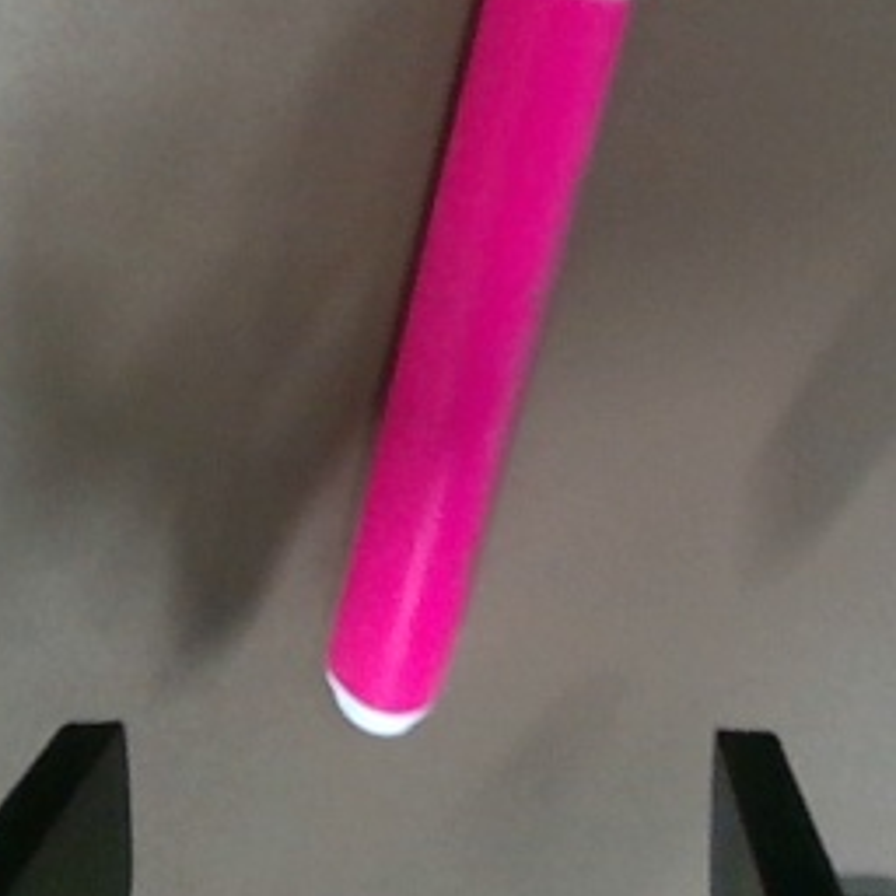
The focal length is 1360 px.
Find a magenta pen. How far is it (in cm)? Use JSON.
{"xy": [498, 267], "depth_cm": 15.2}
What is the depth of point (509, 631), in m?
0.187
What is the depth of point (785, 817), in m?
0.132
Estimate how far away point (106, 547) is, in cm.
17.0
